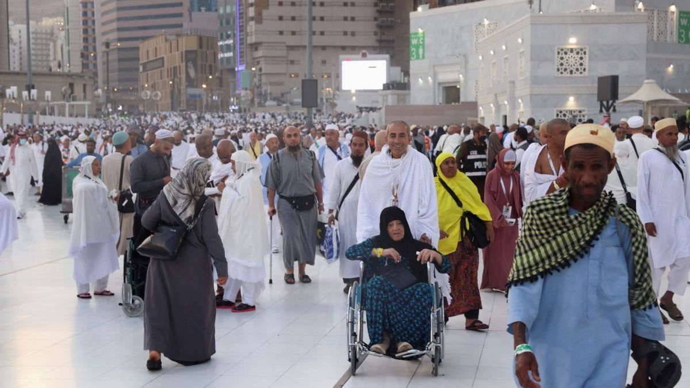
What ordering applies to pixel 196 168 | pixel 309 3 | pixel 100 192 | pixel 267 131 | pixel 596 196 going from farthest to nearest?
pixel 267 131
pixel 309 3
pixel 100 192
pixel 196 168
pixel 596 196

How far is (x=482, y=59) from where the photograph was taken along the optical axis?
43.2m

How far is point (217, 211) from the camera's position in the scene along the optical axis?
9.22 m

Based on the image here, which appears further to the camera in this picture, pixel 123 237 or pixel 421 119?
pixel 421 119

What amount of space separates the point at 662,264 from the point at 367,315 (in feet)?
8.45

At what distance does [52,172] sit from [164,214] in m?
13.3

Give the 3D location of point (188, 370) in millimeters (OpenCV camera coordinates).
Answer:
(-1055, 1193, 6055)

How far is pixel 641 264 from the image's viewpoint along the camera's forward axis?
306cm

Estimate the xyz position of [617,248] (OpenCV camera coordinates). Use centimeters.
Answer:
(93, 19, 307)

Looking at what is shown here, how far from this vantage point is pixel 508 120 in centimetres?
3634

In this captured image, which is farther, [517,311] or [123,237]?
[123,237]

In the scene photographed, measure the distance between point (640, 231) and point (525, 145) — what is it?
28.1ft

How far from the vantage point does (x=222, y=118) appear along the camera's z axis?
7731 centimetres

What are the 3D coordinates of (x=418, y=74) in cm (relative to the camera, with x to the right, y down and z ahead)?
(476, -776, 5812)

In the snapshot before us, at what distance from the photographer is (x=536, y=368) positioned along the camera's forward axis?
9.84 ft

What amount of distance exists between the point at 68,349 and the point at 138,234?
3.31 feet

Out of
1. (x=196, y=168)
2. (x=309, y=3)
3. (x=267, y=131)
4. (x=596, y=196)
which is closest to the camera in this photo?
(x=596, y=196)

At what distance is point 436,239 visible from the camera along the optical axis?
246 inches

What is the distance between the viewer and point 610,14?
103 ft

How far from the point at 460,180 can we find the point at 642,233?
4.08 metres

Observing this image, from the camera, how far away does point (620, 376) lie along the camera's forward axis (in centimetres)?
303

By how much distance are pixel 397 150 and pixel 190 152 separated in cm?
713

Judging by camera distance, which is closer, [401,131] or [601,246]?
[601,246]
